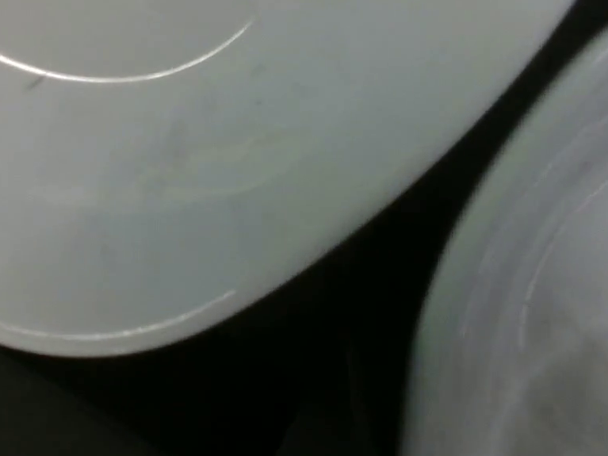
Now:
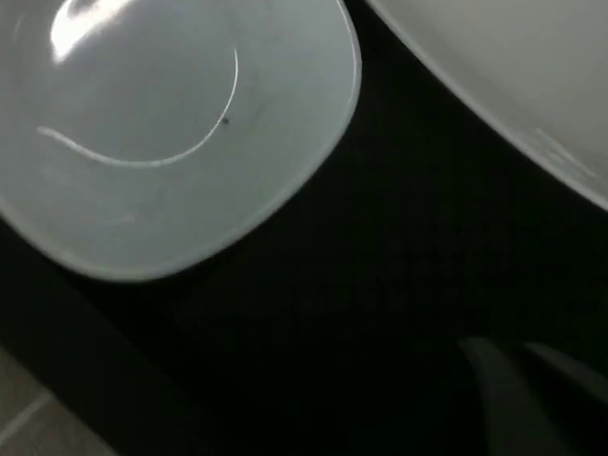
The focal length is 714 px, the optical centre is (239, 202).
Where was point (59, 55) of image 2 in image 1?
out of view
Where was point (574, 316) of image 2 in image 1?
out of view
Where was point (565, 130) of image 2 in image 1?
out of view
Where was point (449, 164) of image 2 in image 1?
out of view
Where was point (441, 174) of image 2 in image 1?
out of view
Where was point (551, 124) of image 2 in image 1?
out of view
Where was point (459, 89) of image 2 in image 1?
out of view
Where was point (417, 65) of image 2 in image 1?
out of view
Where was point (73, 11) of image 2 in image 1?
out of view
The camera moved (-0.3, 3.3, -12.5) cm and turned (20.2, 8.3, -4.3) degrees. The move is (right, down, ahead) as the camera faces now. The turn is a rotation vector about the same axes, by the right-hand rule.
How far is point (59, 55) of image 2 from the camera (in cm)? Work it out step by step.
In image 1: out of view, so can't triangulate
Depth by eye ≈ 23.5 cm
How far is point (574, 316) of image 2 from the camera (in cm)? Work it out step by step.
In image 1: out of view, so can't triangulate
Depth by eye ≈ 26.9 cm
